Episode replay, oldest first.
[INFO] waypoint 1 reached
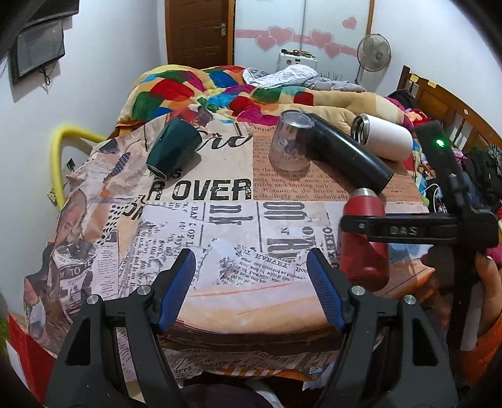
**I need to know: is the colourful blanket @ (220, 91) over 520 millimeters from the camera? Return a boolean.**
true

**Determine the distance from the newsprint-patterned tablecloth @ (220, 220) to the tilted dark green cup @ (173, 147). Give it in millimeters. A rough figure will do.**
approx. 135 millimeters

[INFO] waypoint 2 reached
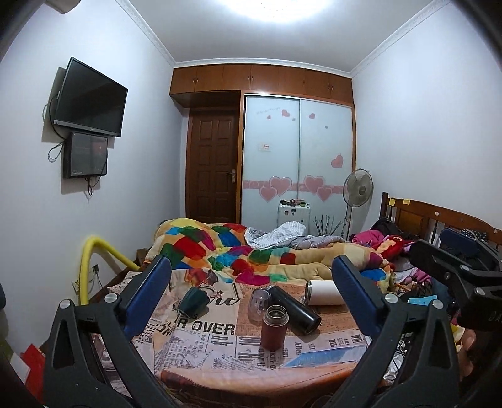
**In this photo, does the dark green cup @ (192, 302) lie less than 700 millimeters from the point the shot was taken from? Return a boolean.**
true

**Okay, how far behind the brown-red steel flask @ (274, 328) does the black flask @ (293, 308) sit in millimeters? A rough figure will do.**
approx. 114 millimeters

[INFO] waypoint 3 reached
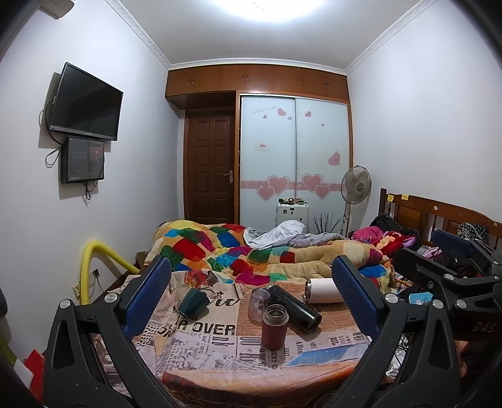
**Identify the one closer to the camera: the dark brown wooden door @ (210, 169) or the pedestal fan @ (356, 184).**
the pedestal fan

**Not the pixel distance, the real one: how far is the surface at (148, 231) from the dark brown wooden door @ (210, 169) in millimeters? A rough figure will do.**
approx. 1436 millimeters

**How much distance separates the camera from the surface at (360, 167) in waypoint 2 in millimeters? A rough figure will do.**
approx. 2231 millimeters

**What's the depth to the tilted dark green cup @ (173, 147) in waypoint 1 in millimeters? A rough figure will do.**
approx. 272 millimeters

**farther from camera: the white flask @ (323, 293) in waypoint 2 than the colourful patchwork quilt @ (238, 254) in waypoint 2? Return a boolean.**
false

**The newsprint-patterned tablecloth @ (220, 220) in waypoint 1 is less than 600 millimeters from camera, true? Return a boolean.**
true

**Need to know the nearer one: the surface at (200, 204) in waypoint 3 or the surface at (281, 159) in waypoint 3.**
the surface at (281, 159) in waypoint 3

